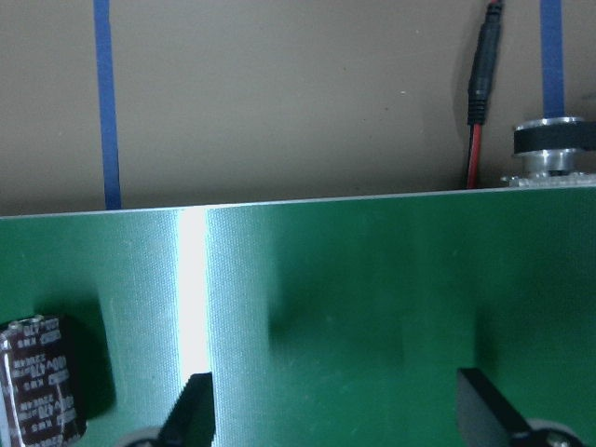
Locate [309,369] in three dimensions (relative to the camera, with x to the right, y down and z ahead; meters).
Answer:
(0.002, 0.060, 0.175)

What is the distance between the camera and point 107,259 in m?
0.19

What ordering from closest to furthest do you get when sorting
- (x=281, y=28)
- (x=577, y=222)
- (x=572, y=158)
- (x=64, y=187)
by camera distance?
(x=577, y=222)
(x=572, y=158)
(x=281, y=28)
(x=64, y=187)

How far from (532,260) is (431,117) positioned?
9.6cm

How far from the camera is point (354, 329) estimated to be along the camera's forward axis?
171 mm

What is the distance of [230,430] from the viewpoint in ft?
0.59

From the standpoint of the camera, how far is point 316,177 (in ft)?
0.77

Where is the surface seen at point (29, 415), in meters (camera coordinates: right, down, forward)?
(-0.111, 0.079, 0.173)

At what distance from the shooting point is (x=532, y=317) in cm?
16.0

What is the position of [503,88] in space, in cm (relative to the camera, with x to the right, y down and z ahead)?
(10.1, -6.7, 21.8)

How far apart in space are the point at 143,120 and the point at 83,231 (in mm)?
88

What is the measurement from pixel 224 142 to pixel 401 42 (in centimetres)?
10.9

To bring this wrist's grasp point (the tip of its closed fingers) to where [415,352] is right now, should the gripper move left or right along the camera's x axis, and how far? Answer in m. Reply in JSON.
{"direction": "right", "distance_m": 0.033}

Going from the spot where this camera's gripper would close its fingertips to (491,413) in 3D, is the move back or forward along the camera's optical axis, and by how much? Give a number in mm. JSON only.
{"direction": "back", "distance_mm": 46}

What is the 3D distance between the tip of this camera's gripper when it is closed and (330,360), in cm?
1.4

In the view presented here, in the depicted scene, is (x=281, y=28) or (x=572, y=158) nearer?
(x=572, y=158)

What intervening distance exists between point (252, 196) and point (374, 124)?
78 mm

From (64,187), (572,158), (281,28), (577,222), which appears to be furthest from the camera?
(64,187)

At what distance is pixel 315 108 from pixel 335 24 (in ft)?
0.15

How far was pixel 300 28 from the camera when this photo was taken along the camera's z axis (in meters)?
0.23

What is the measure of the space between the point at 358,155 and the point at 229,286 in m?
0.10

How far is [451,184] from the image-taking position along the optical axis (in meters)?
0.22

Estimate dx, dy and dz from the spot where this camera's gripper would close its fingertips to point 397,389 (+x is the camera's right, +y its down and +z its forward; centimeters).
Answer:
(2.6, 0.7, 1.0)

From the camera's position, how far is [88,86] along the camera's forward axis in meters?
0.25

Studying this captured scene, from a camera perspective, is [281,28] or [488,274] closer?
[488,274]

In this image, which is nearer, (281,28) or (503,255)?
(503,255)

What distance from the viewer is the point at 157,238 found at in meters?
0.18
